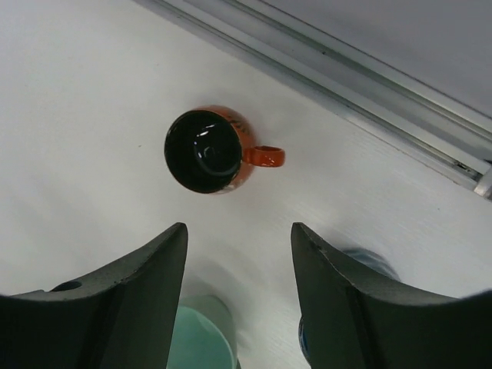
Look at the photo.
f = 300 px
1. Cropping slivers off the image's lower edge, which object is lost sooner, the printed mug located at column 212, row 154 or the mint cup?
the mint cup
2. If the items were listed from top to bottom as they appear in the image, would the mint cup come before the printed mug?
no
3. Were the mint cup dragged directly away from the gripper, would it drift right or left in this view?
left
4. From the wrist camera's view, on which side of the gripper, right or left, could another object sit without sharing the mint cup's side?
right
